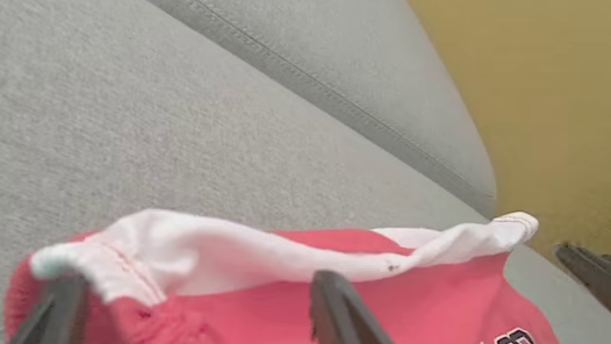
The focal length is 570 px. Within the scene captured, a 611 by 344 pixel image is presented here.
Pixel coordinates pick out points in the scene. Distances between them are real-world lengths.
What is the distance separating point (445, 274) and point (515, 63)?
71.8 centimetres

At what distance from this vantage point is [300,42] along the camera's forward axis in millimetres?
569

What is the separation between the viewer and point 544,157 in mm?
802

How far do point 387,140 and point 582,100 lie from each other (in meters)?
0.315

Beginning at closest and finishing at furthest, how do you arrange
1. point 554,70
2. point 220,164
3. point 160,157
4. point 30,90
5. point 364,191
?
point 30,90
point 160,157
point 220,164
point 364,191
point 554,70

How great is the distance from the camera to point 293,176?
0.280 metres

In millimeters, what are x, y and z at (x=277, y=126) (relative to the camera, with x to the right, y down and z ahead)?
(-16, -24, 315)

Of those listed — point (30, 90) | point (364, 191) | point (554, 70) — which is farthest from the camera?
point (554, 70)

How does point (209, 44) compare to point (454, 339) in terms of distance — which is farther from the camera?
point (209, 44)

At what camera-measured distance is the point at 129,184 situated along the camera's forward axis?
190mm

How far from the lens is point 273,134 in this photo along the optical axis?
0.299 metres

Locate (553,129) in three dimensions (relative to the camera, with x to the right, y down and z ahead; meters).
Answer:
(0.316, -0.051, 0.814)

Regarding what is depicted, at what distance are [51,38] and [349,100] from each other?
409 mm

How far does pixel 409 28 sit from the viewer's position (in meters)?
0.885

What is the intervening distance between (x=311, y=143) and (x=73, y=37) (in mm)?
148

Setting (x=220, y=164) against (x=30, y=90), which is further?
(x=220, y=164)

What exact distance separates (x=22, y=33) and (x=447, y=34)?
93.7cm

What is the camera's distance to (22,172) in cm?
16.0

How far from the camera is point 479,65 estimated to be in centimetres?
96.7

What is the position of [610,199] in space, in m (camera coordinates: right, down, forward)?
(0.350, 0.035, 0.729)

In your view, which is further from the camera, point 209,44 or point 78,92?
point 209,44

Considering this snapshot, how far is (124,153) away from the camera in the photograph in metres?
0.199
